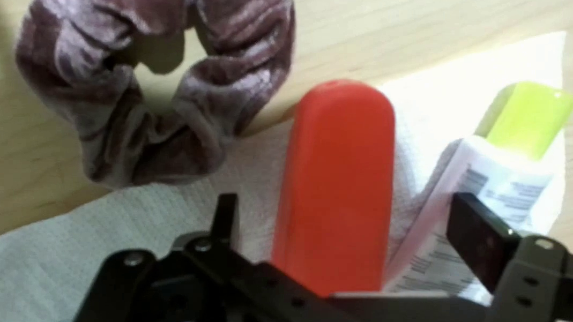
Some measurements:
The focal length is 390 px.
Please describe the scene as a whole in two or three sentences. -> Several small items are gathered on a light wooden surface, part of which is covered by a white paper sheet resembling a paper towel. A mauve scrunchie lies at the upper left, a smooth red object with a rounded end is near the centre, and a white container with a yellow-green cap is on the right. The black fingers of a gripper extend into view from the bottom.
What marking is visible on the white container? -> The white container bears a barcode and lines of small printed text.
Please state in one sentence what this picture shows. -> The picture shows a velvety scrunchie, a red rounded object and a white container with a yellow-green cap on a light wooden surface, partly over a white paper sheet, with black gripper fingers in the foreground.
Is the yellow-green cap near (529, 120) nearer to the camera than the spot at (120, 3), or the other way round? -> spot at (120, 3)
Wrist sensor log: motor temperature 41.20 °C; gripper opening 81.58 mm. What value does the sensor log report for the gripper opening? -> The reported gripper opening is 81.58 mm.
